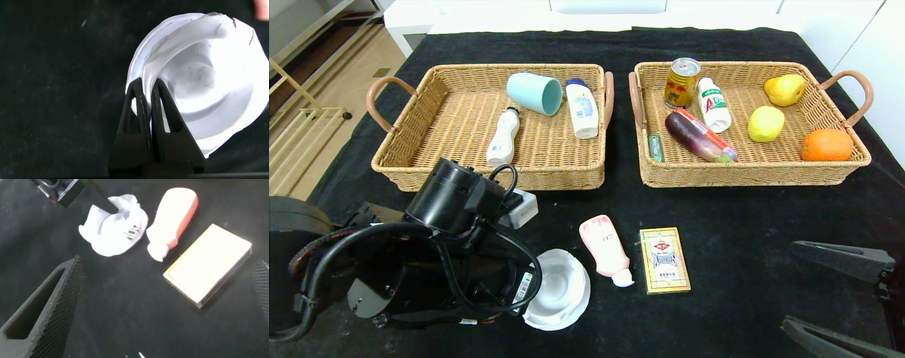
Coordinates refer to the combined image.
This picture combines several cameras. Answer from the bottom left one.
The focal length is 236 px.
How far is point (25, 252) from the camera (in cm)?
46.5
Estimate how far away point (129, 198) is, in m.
0.37
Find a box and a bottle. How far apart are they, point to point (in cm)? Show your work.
Box: at (208, 263), depth: about 28.2 cm
Bottle: at (172, 219), depth: about 32.5 cm
Gap in the image plane: about 7.6 cm
Depth gap = 32.5 - 28.2 = 4.3 cm
Straight-line distance = sqrt(gap in the image plane^2 + depth gap^2) = sqrt(7.6^2 + 4.3^2) = 8.7 cm
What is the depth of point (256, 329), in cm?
24.4
